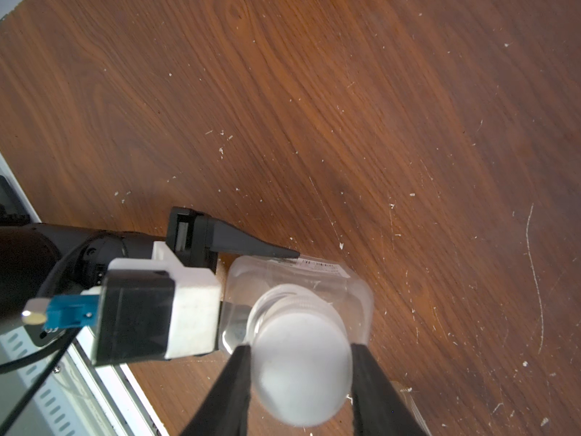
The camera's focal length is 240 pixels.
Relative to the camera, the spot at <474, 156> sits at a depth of 10.2 inches.
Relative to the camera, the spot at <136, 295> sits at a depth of 3.9 inches.
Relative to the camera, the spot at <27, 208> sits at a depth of 11.4 inches.
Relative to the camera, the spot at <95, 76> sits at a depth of 11.3 inches.
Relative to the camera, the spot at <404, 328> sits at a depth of 10.3 inches.
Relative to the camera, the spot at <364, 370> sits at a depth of 3.1 inches.
